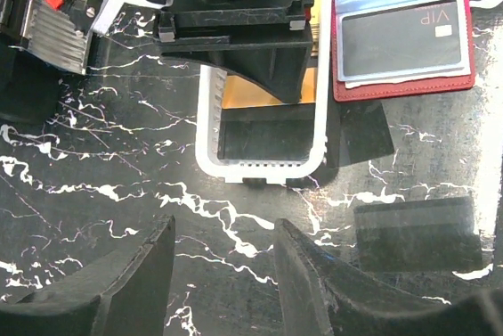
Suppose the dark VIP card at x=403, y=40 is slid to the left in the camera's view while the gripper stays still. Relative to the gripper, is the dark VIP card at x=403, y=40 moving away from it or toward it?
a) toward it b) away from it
a
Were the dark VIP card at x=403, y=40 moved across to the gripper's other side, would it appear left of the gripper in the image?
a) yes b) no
a
